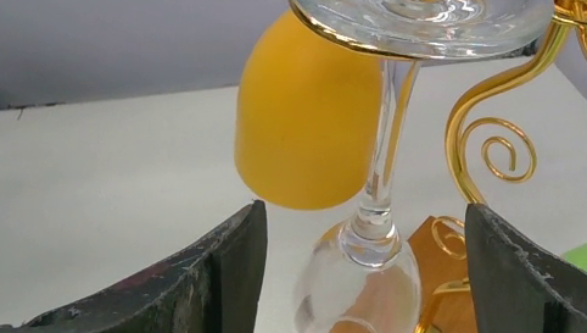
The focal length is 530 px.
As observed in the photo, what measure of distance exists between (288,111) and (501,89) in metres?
0.102

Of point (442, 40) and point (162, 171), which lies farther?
point (162, 171)

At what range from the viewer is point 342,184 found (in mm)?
283

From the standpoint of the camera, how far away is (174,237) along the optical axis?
0.498m

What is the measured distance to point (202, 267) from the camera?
10.1 cm

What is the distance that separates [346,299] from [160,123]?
0.437m

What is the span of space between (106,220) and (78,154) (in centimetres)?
9.7

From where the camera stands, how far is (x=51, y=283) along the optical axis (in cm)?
46.9

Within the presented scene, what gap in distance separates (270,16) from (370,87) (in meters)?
0.444

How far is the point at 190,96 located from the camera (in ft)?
2.087

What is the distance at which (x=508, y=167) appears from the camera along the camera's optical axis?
558mm

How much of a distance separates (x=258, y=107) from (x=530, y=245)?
18.1 centimetres

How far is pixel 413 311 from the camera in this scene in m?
0.223

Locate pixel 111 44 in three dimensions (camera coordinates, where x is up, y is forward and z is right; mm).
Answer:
(143, 651, -210)

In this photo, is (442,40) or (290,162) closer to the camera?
(442,40)

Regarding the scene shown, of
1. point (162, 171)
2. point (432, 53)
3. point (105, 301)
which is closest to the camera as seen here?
point (105, 301)

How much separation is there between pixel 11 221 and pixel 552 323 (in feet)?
1.719

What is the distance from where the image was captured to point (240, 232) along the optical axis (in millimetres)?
122

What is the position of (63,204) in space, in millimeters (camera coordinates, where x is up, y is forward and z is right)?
(-34, 526, -208)

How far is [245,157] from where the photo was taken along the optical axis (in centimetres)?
29.2

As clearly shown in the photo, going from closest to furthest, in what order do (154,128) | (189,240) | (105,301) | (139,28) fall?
1. (105,301)
2. (189,240)
3. (154,128)
4. (139,28)

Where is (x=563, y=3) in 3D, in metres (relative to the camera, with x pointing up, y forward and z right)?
(0.064, 0.189, 0.105)

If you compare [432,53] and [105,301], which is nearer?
[105,301]
